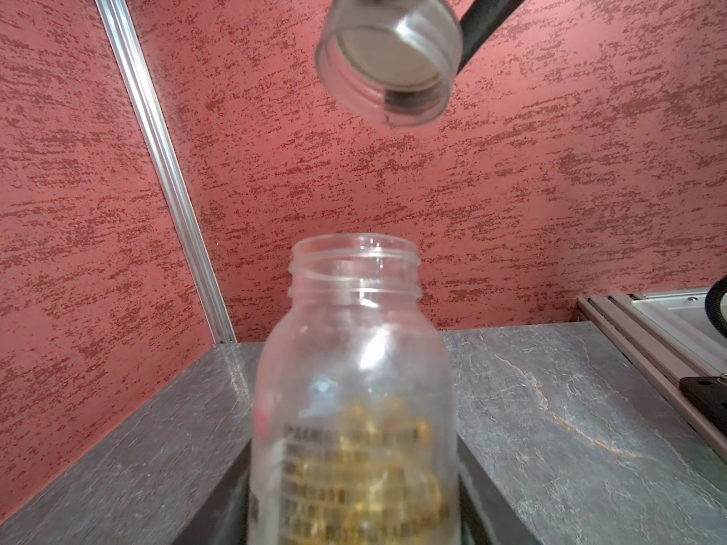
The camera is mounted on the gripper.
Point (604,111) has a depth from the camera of 18 in.
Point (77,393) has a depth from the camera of 17 in.
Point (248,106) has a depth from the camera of 22 in.
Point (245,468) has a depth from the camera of 3 in.
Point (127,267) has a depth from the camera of 21 in.
